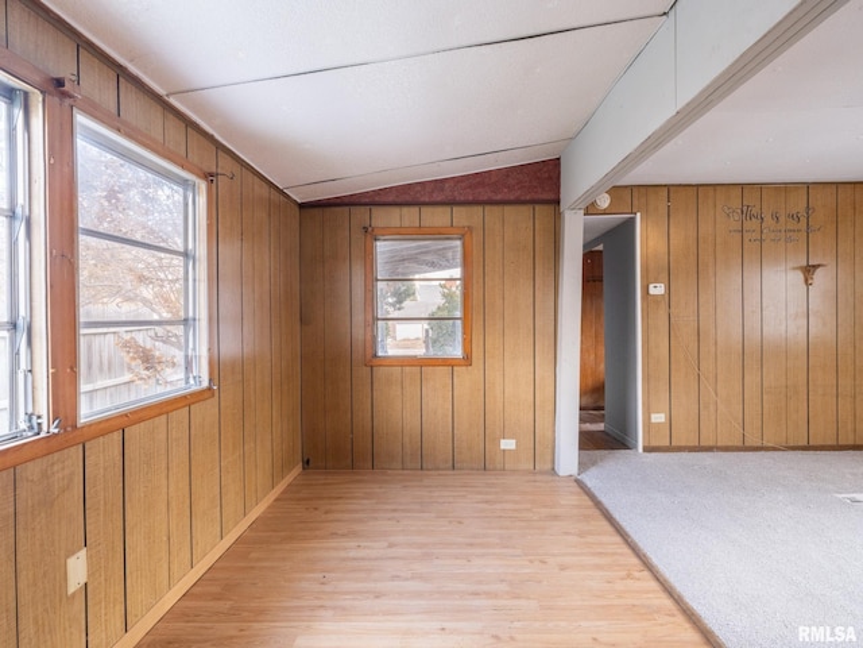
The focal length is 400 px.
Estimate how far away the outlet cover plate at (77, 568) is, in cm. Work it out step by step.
Edge pixels: (85, 547), (68, 595)
Physical span ≈ 17.5 cm
Span in pixels = sqrt((85 - 68)^2 + (595 - 547)^2) = 51 px
Distance = focal length * physical span / span in pixels = 400 * 17.5 / 51 = 137.3 cm
